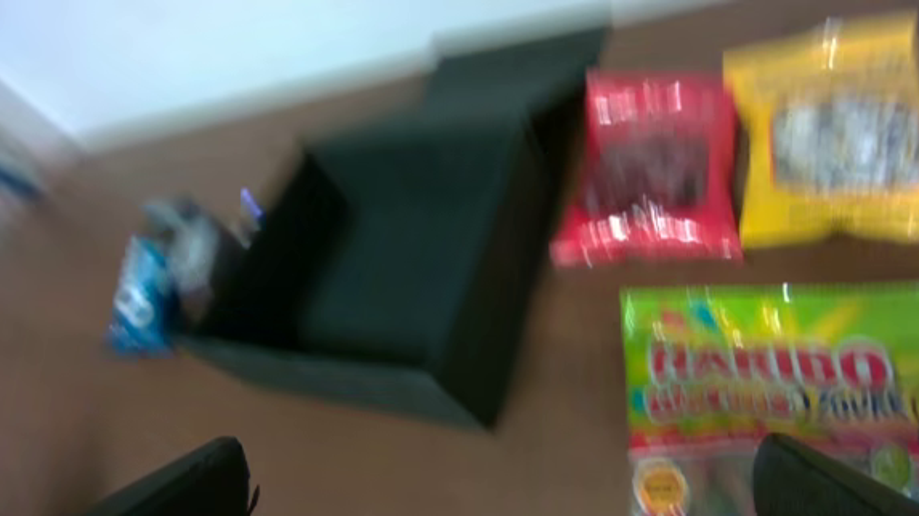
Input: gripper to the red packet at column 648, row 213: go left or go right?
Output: right
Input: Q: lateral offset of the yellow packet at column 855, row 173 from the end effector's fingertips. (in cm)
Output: right 19 centimeters
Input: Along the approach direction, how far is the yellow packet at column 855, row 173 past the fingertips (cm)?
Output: roughly 21 centimeters
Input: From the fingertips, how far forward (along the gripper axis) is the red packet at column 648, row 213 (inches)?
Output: roughly 9 inches
